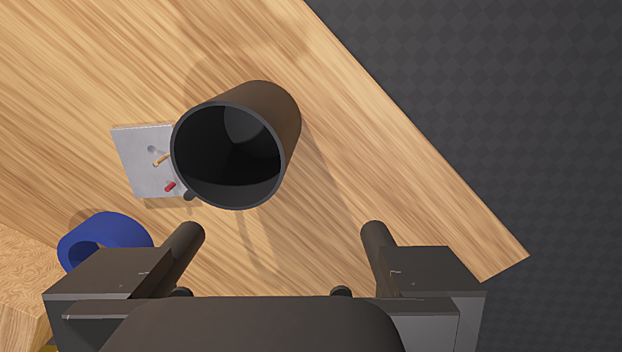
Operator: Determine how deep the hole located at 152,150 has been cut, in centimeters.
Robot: Roughly 0.6 centimetres
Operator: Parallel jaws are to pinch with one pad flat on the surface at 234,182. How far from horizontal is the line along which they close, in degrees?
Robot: Roughly 0°
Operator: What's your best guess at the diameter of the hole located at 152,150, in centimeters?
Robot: Roughly 1.2 centimetres
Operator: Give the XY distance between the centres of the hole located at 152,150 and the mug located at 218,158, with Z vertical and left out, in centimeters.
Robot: Roughly 13.8 centimetres
